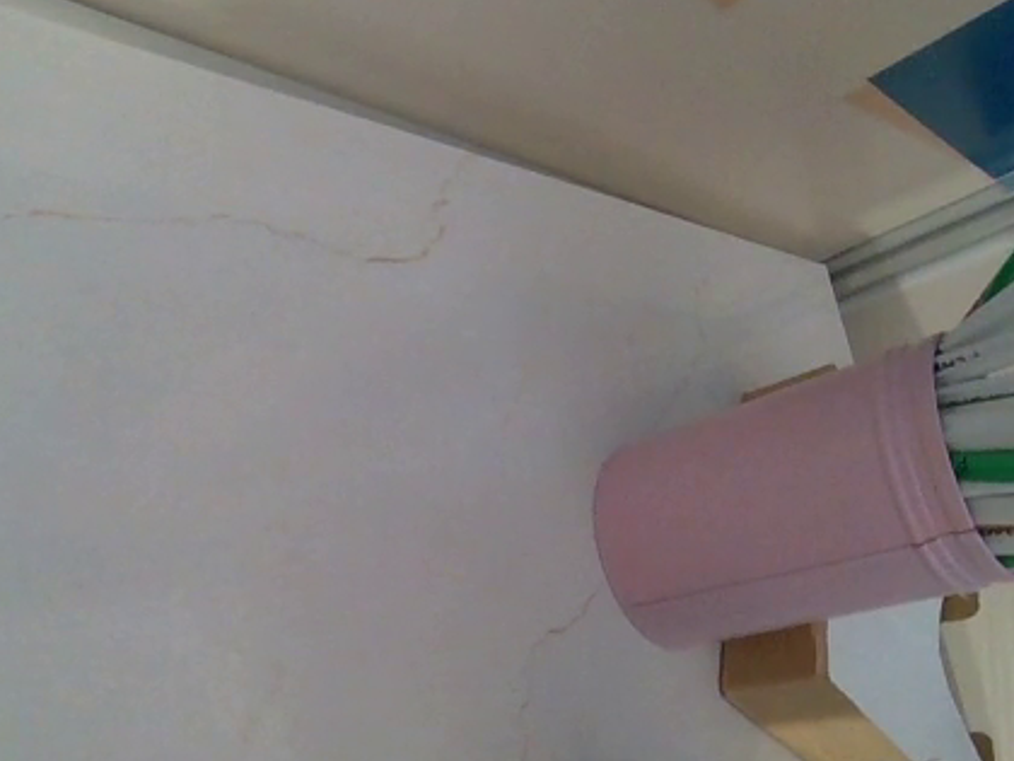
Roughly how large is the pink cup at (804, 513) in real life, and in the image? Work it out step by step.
Actual size ≈ 15.2 cm
Edge pixels: (608, 579), (947, 466)
Apparent size = √((947 − 608)² + (579 − 466)²) = 357 px
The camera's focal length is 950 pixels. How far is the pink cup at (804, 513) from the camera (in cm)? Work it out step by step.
Depth = focal length × actual size / apparent size = 950 × 15.2 / 357 = 40.4 cm
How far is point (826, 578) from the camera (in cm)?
38.0
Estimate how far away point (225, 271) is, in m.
0.330
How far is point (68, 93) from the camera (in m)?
0.302
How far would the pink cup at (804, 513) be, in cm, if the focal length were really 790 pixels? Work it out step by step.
Depth = focal length × actual size / apparent size = 790 × 15.2 / 357 = 33.6 cm
